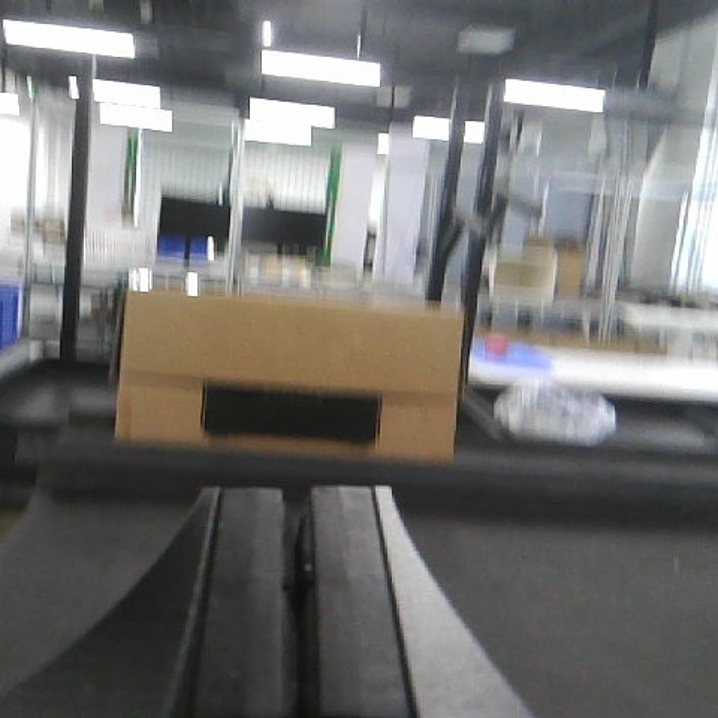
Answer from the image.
Q: Estimate the camera's range to the cardboard box at x=250, y=373.
A: 96.4 cm from the camera.
Q: How much is the width of the cardboard box at x=250, y=373?
A: Something like 19.8 cm.
Q: How long is the cardboard box at x=250, y=373 physically?
A: I make the cardboard box at x=250, y=373 about 44.4 cm.
